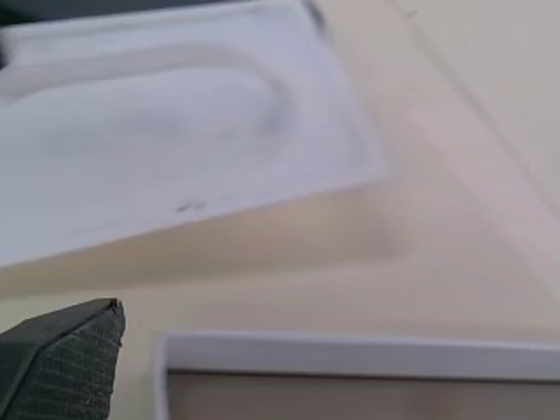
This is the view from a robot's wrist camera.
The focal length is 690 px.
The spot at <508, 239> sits 12 in from the camera.
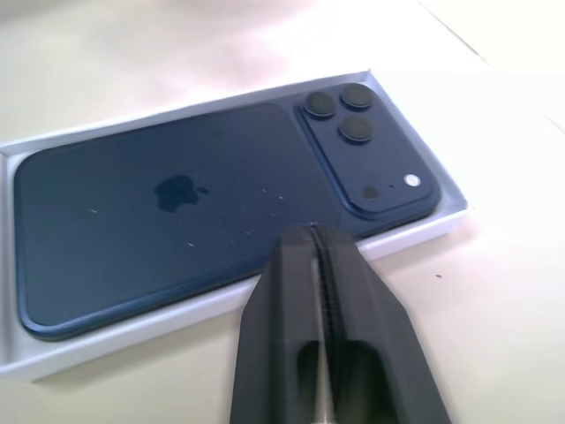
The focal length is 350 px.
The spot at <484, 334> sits 5 in from the camera.
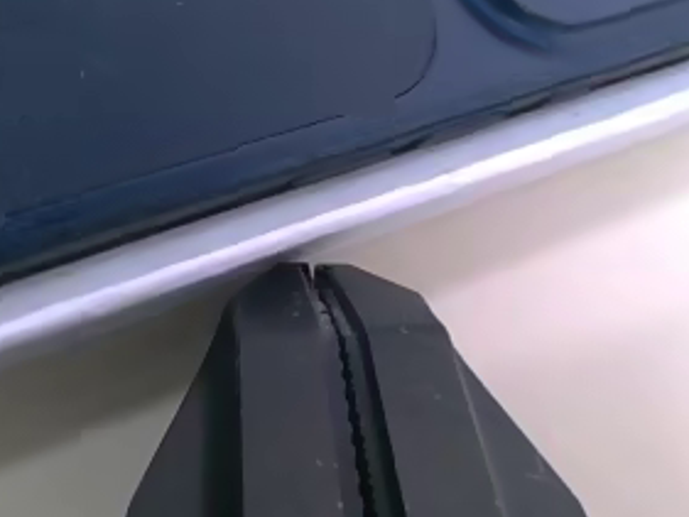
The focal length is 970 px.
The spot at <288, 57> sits 4 in from the camera.
